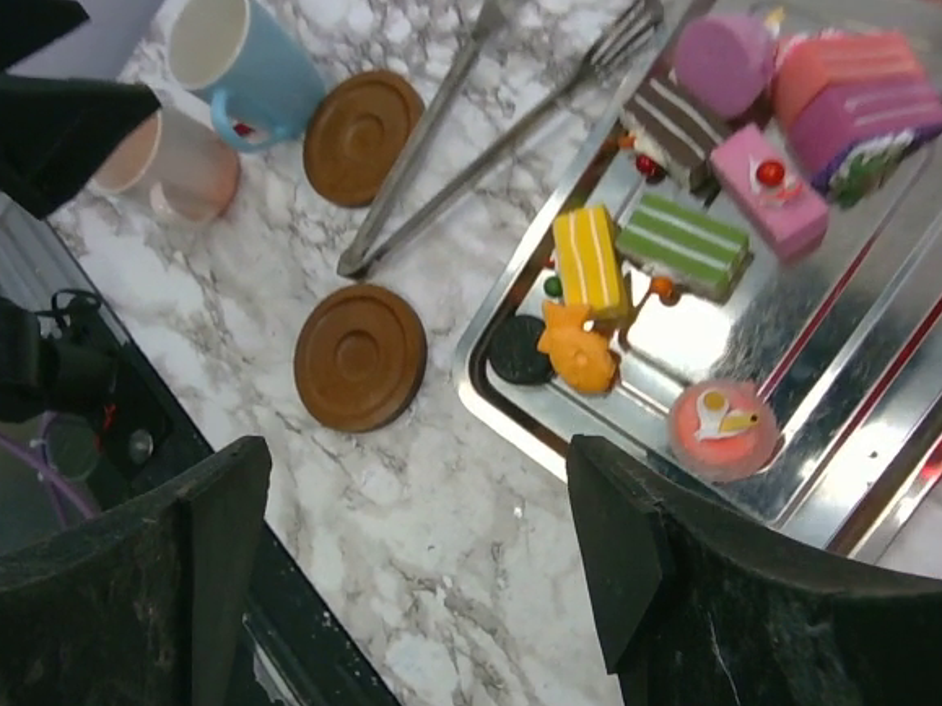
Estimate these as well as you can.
If a pan meant to centre the round pink cake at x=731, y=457 went the wrong way, which edge of the view would the round pink cake drift toward, right or left? -> Right.
Should a centred tool travel towards or away from the right side of the frame to grab the round pink cake? -> Towards.
